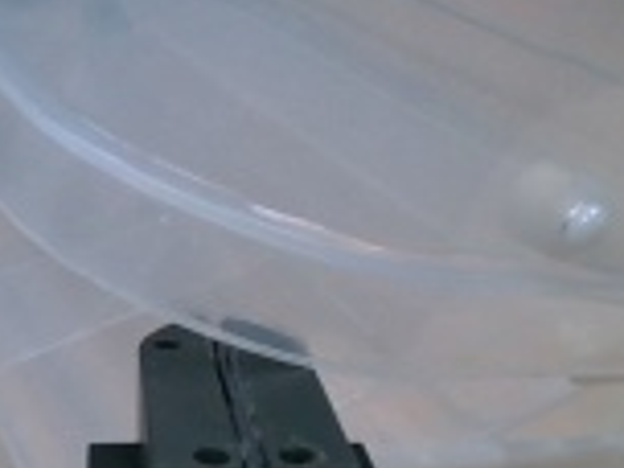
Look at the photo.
**Where along the depth axis is the point at [346, 309], counting from the camera in m? Answer in JSON.**
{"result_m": 0.098}

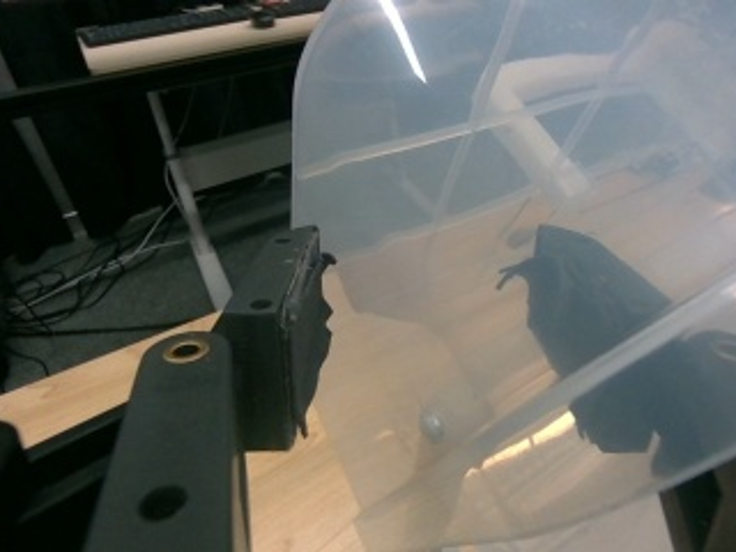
**Where along the depth axis is the point at [79, 123], counting from the camera in m? Answer in JSON.**
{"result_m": 1.754}

